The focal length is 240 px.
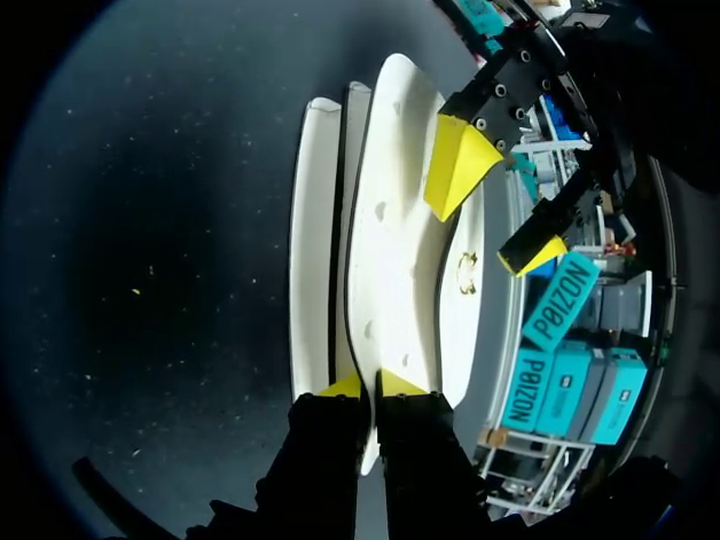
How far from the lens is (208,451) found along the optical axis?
0.073m

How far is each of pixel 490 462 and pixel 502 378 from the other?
2.599 meters

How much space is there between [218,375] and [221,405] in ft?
0.049

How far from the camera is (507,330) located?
73.5cm

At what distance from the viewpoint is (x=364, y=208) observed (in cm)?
9.1

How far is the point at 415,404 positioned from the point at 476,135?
106 mm

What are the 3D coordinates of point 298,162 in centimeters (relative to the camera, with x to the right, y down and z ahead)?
(-3.1, -5.4, 11.1)

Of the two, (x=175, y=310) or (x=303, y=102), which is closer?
(x=175, y=310)

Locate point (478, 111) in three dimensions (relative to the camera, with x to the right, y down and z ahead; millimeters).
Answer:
(48, -66, 76)

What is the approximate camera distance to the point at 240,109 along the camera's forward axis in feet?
0.281

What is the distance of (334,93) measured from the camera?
123mm

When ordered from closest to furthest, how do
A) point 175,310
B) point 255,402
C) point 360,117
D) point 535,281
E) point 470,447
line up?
point 175,310, point 255,402, point 360,117, point 470,447, point 535,281

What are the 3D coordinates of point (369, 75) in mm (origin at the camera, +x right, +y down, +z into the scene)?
(5, -152, 144)

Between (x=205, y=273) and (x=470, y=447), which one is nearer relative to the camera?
(x=205, y=273)

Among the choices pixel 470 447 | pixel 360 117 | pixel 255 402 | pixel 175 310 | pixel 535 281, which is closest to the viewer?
pixel 175 310

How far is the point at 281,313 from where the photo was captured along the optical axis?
0.109 meters

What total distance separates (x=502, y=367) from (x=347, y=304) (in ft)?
2.936

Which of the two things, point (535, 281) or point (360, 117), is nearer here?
point (360, 117)

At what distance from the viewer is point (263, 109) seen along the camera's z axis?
94 mm

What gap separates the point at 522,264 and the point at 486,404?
0.450 m

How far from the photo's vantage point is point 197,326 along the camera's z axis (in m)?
0.080

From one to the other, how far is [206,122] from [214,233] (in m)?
0.051

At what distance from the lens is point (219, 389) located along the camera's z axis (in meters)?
0.084
